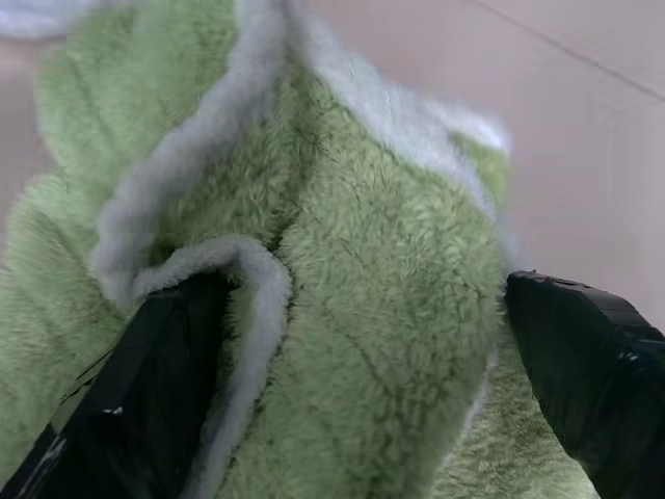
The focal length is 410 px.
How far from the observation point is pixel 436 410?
74mm

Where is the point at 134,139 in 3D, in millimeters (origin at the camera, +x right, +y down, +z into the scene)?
(-39, -22, 81)

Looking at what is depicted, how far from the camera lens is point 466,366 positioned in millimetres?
78

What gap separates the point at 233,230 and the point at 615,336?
0.069 m

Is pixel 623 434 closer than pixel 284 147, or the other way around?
pixel 623 434

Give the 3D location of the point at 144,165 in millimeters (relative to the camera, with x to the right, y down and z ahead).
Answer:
(-35, -16, 78)

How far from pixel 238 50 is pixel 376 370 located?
0.068 m

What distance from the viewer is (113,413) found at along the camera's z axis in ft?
0.188

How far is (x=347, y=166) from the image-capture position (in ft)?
0.286

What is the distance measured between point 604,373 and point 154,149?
88mm

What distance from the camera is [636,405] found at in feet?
0.193

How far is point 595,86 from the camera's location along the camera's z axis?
0.195 meters

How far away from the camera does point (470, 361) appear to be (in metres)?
0.078

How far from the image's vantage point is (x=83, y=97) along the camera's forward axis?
0.287ft

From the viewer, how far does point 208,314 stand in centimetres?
7.6

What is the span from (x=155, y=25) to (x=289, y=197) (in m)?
0.046

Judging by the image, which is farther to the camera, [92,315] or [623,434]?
[92,315]

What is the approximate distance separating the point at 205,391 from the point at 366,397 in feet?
0.097

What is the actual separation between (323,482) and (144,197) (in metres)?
0.061

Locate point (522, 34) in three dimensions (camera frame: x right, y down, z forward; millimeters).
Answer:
(96, -107, 200)
